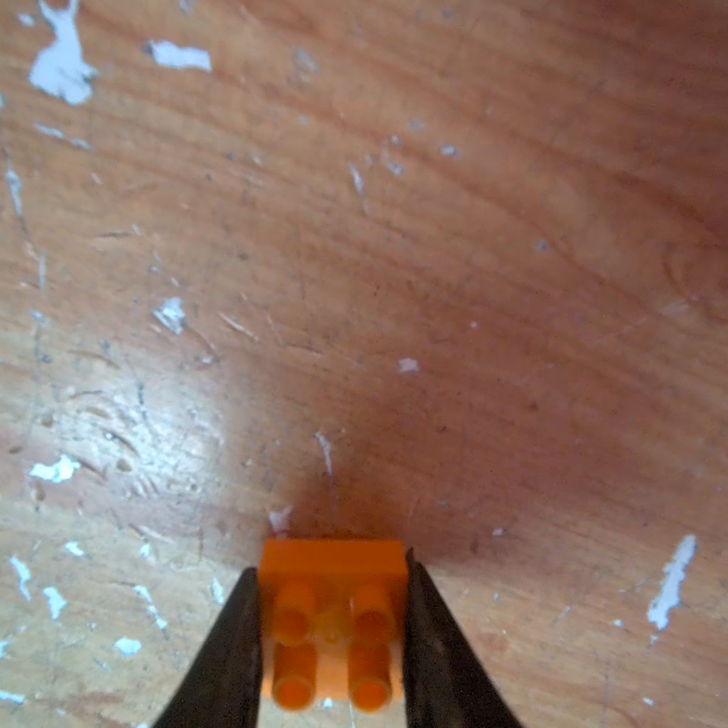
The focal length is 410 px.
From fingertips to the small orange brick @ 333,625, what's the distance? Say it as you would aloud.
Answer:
One centimetre.
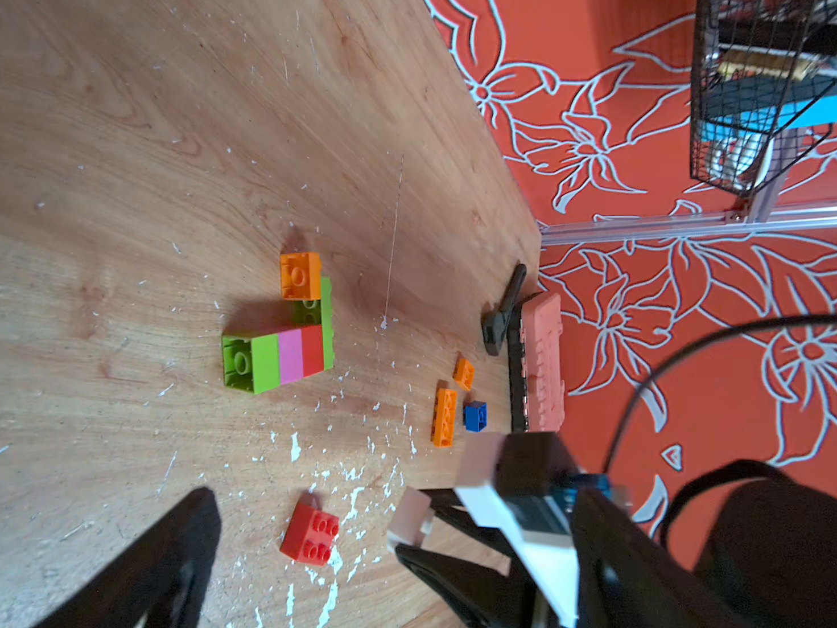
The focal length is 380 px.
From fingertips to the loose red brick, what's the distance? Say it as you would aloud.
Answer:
Twenty-three centimetres.
